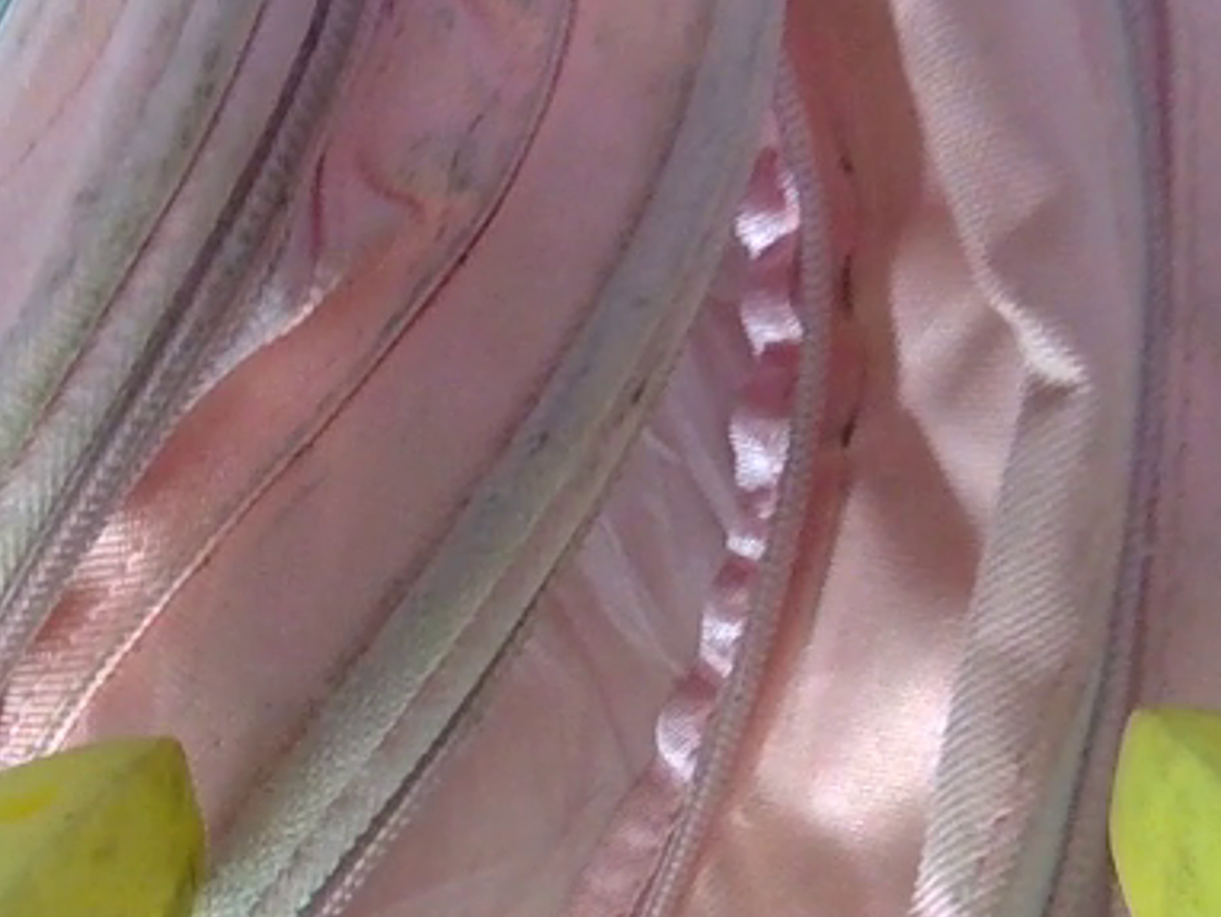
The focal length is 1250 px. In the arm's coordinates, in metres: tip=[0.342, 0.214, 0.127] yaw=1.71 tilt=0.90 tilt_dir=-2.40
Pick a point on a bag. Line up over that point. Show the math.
Bag: pixel (551, 228)
Where the gripper would land: (1103, 704)
Error right in the picture ≈ -0.016 m
Error up in the picture ≈ 0.049 m
Picture right, in the arm's axes = (cos(yaw), sin(yaw)) = (cos(1.71), sin(1.71)) = (-0.139, 0.990)
Picture up, in the arm's axes = (-sin(yaw), cos(yaw)) = (-0.990, -0.139)
Move = error right · picture right + error up · picture up = -0.016 · (-0.139, 0.990) + 0.049 · (-0.990, -0.139) = (-0.046, -0.023) m
Goal = tip + move = (0.342, 0.214) + (-0.046, -0.023) = (0.296, 0.191) m
Length of the move = √((-0.046)² + (-0.023)²) = 0.051 m
Lined up before the move (within 0.02 m)? 0.051 ≥ 0.02, so no
